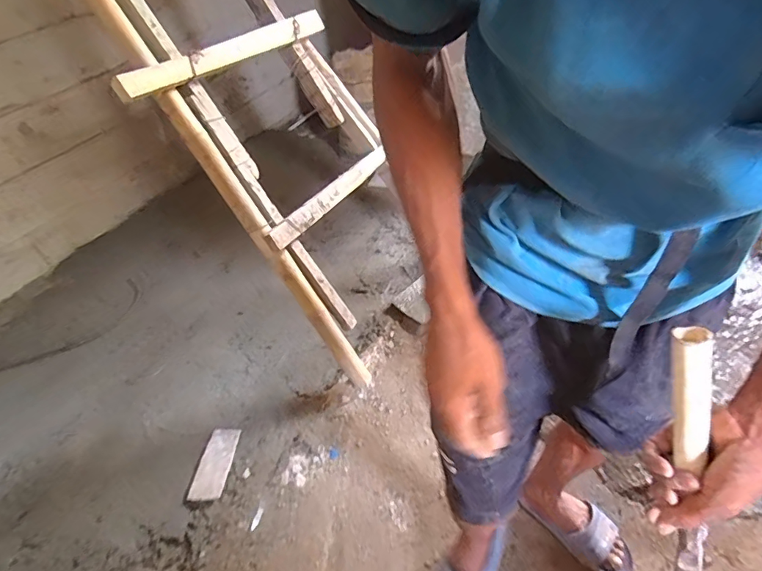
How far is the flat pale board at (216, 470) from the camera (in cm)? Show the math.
Endpoints: (228, 429), (201, 502)
Physical size: about 20.8 cm
Size in the image = sqrt((228 - 201)^2 + (502 - 429)^2) = 78 px
Focal length: about 450 px
Distance from the camera = focal length * physical size / size in the image = 450 * 20.8 / 78 = 120.0 cm
